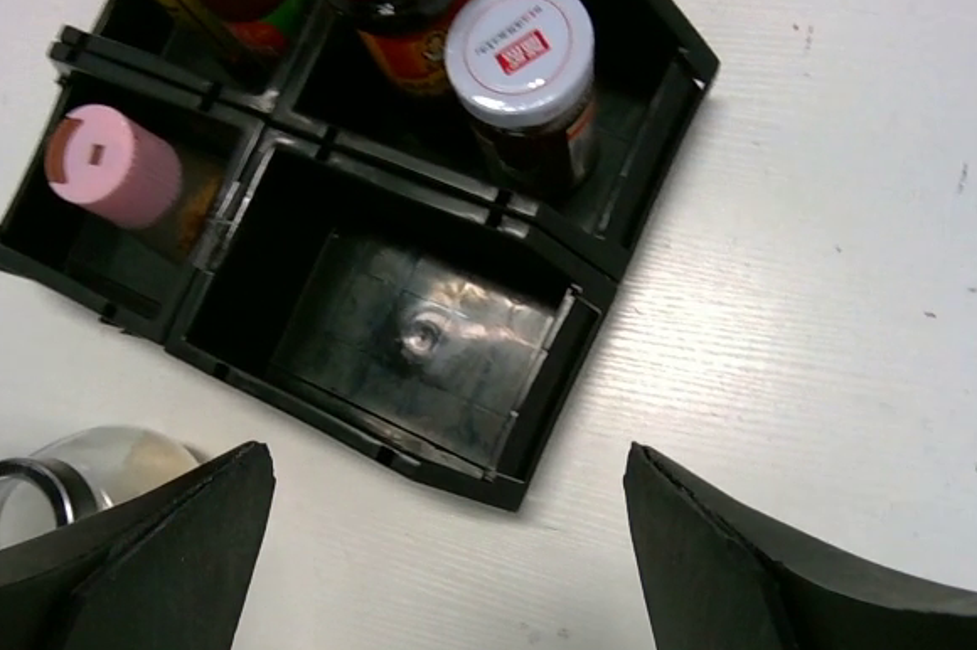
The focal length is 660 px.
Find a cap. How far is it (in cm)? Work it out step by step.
Position in the image: (521, 39)
Edges: (447, 53), (593, 53)
Size in pixels = 593 - 447 = 146 px
True size ≈ 6.1 cm
Distance from the camera = focal length × true size / size in pixels = 660 × 6.1 / 146 = 27.6 cm
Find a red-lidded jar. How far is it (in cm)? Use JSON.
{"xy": [401, 12], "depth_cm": 26.6}
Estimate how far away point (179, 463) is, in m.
0.357
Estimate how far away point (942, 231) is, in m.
0.314
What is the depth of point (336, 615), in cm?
36.0
